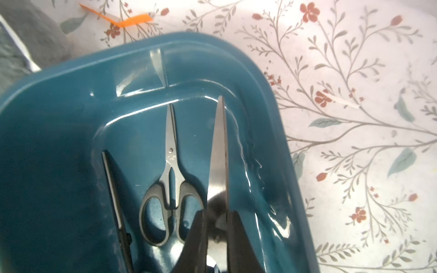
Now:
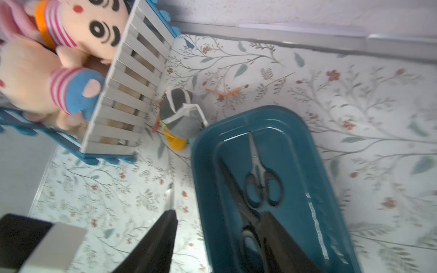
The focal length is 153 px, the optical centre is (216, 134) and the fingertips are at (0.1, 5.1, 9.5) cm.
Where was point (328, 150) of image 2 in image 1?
[292, 139]
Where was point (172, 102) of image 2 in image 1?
out of view
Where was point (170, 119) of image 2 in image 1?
out of view
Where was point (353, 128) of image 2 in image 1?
[328, 105]
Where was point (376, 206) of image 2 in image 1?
[344, 220]
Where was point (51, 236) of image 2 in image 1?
out of view
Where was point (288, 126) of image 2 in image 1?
[236, 95]
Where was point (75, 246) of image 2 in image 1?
out of view
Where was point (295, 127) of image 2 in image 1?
[249, 91]
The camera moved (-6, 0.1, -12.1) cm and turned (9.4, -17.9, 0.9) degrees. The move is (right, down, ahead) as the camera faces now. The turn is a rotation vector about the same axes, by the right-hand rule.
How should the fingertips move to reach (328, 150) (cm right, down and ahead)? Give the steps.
Match in image 1: (292, 139)
Lens distortion: small
Corrected for the turn = (292, 139) rotated by (-9.4, 17.9, -0.9) degrees = (369, 167)
Shift in x = 369 - 328 = 41 px
Pixels from centre = 369 - 216 = 153 px
Depth = (focal length * move right - pixels from centre * move ahead) / shift = (153 * (-6) - 153 * (-12.1)) / 41 = (-918 - (-1851.3)) / 41 = 933.3 / 41 = 22.8 cm
Right of the camera ≈ 16.9 cm
Down from the camera ≈ 2.3 cm
Offset = (right, down, depth) - fingertips = (16.9, 2.3, 22.8) - (0.1, 5.1, 9.5) = (16.8, -2.8, 13.3) cm
Between the fingers? no
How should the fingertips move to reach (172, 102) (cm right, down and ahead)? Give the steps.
Match in image 1: out of view, so can't triangulate
Depth ≈ 25.2 cm
Right of the camera ≈ -7.1 cm
Down from the camera ≈ -4.9 cm
Offset = (right, down, depth) - fingertips = (-7.1, -4.9, 25.2) - (0.1, 5.1, 9.5) = (-7.2, -10.0, 15.7) cm
Between the fingers? no
